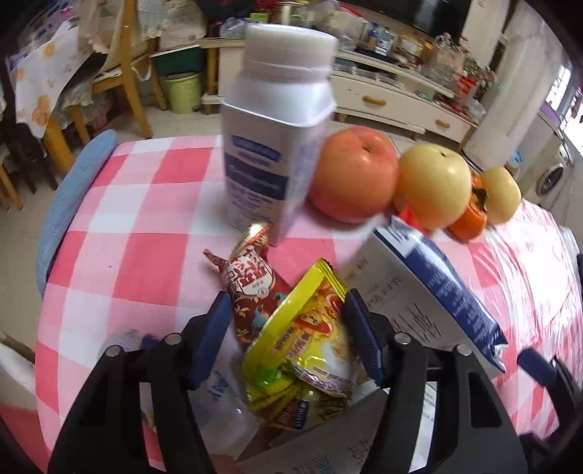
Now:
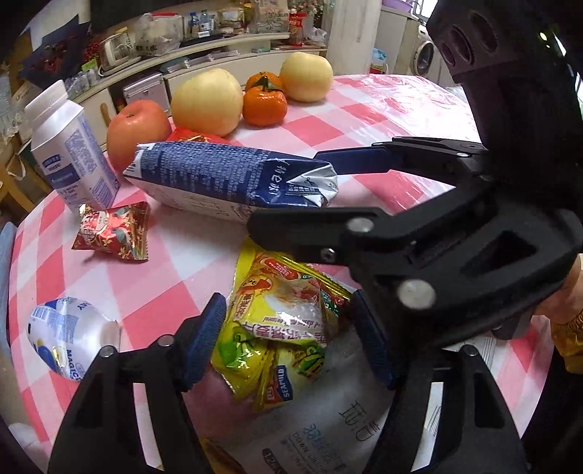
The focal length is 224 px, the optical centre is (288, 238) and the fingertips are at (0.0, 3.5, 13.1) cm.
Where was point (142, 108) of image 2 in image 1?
[385, 152]
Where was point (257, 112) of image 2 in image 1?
[462, 223]
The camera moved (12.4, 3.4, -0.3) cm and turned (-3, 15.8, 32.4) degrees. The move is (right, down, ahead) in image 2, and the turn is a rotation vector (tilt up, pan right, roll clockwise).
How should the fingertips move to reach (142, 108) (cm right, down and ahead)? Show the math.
Same point in image 1: (385, 152)
Lens distortion: too large to triangulate
Depth by eye ≈ 15.2 cm
Right of the camera ≈ -13.8 cm
Down from the camera ≈ -12.3 cm
From the fingertips = (right, down, depth) − fingertips = (-13.8, -12.3, 15.2) − (0.0, 3.5, 13.1) = (-13.8, -15.8, 2.1) cm
Between the fingers? no
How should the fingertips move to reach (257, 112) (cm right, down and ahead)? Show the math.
Same point in image 1: (462, 223)
Lens distortion: too large to triangulate
Depth by eye ≈ 21.5 cm
Right of the camera ≈ -3.4 cm
Down from the camera ≈ -13.7 cm
From the fingertips = (right, down, depth) − fingertips = (-3.4, -13.7, 21.5) − (0.0, 3.5, 13.1) = (-3.4, -17.2, 8.4) cm
Between the fingers? no
